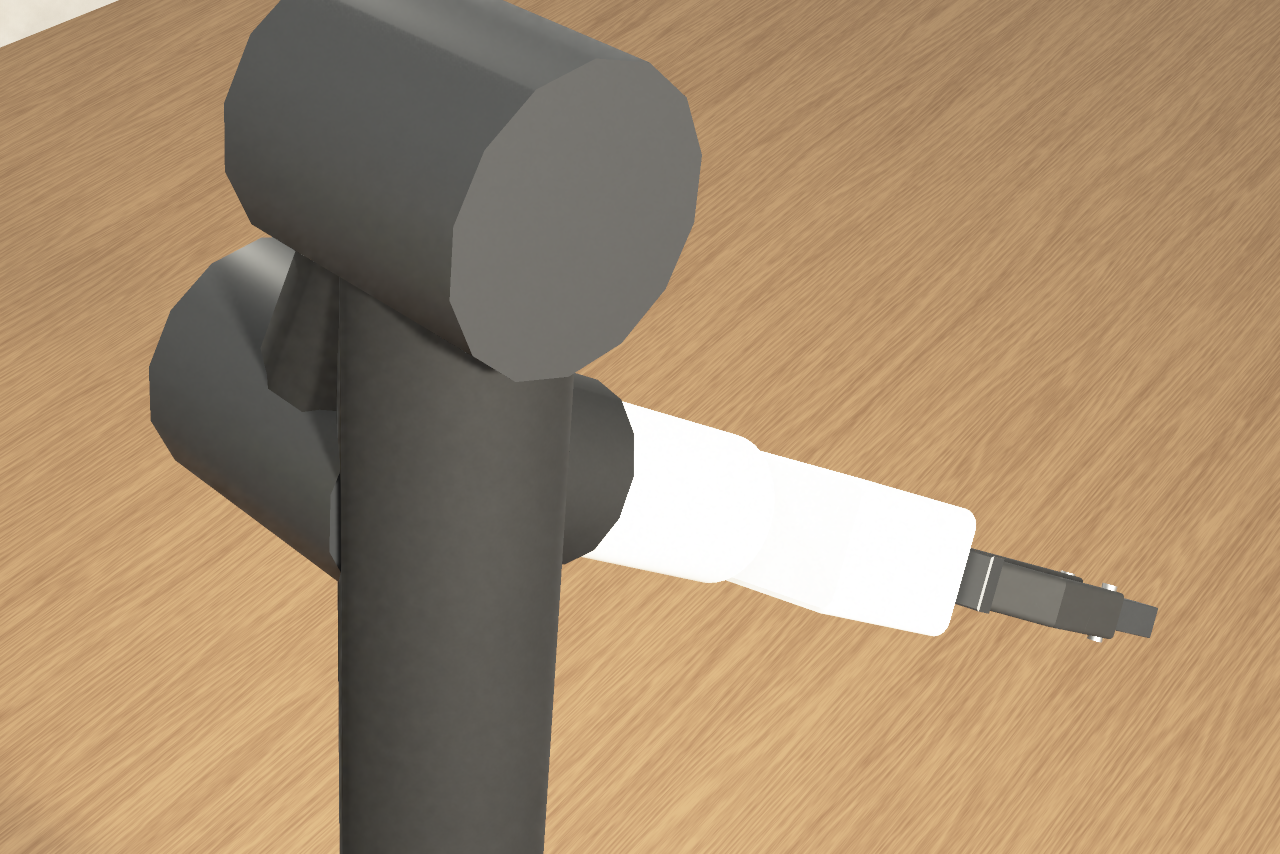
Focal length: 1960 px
- The spot at pixel [1135, 73] vs the spot at pixel [10, 579], which is nearer the lens?
- The spot at pixel [10, 579] is nearer the lens.
- The spot at pixel [1088, 170] vs the spot at pixel [281, 542], which is nearer the lens?
- The spot at pixel [281, 542] is nearer the lens.
- The spot at pixel [407, 559] vs the spot at pixel [561, 667], which is nearer the lens?
- The spot at pixel [407, 559] is nearer the lens.
- The spot at pixel [546, 286] is less than 0.2 metres from camera, true? True or false?
- False
